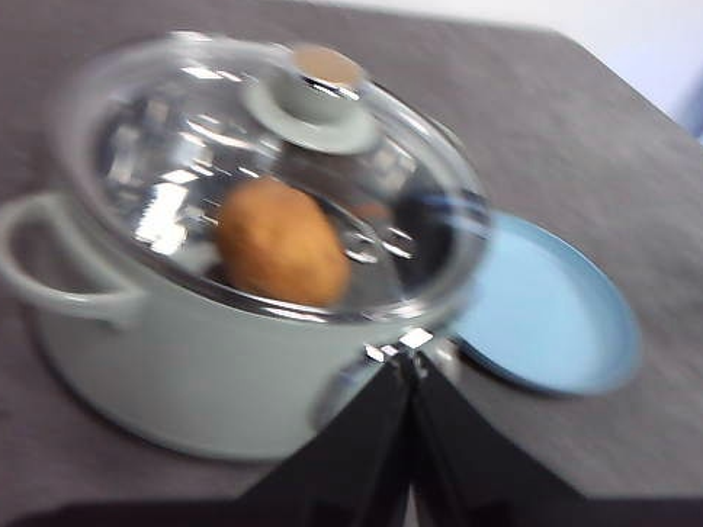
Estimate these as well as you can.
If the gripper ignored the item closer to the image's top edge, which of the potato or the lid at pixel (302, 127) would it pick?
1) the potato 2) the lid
1
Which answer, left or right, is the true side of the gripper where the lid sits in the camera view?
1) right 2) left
2
